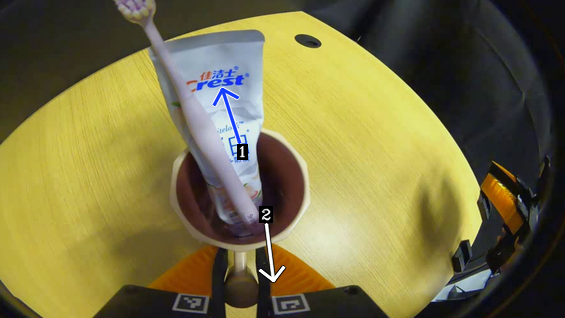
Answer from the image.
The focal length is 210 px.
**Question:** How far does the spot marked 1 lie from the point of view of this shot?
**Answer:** 83 millimetres

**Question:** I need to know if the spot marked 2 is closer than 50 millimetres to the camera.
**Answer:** No

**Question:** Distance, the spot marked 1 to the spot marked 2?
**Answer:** 108 millimetres

